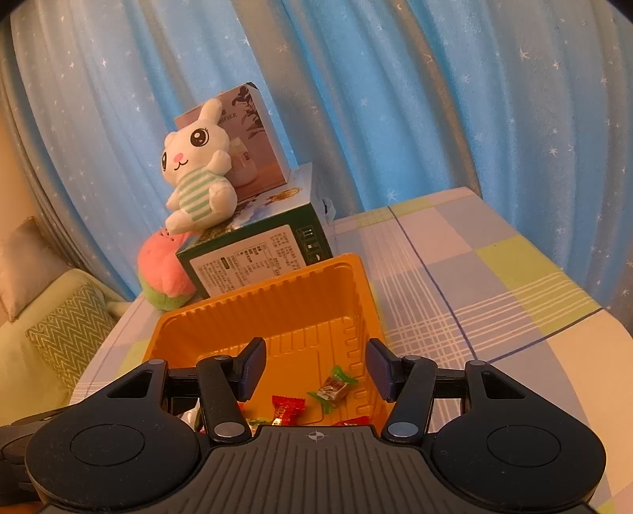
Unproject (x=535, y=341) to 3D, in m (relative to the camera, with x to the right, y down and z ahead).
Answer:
(0.209, 0.065, 0.221)

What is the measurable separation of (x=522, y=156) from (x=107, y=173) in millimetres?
1261

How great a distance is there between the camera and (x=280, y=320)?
0.342 m

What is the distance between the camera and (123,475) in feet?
0.119

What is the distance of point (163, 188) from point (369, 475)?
0.894 m

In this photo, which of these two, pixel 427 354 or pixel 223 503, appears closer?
pixel 223 503

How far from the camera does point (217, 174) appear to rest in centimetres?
36.7

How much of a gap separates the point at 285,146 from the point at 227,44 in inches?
12.38

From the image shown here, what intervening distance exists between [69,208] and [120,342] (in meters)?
0.992

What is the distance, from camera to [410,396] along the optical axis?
71 millimetres

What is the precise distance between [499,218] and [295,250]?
323 millimetres

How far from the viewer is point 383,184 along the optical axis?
2.174 ft

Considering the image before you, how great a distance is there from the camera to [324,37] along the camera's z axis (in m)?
0.459

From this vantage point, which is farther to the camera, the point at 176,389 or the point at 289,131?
the point at 289,131

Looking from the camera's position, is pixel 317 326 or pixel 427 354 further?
pixel 317 326

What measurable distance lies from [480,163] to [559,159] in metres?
0.189

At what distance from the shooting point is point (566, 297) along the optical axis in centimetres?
23.6

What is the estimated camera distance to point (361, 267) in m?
0.292

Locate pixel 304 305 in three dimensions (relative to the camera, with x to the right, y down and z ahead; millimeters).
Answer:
(-14, 36, 332)

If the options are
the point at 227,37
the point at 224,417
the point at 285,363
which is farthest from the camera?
the point at 227,37

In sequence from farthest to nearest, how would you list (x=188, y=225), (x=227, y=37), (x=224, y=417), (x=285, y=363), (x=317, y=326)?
(x=227, y=37)
(x=188, y=225)
(x=317, y=326)
(x=285, y=363)
(x=224, y=417)

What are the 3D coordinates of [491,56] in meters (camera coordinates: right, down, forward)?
(0.350, -0.435, 0.391)

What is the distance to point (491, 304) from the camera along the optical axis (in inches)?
11.00
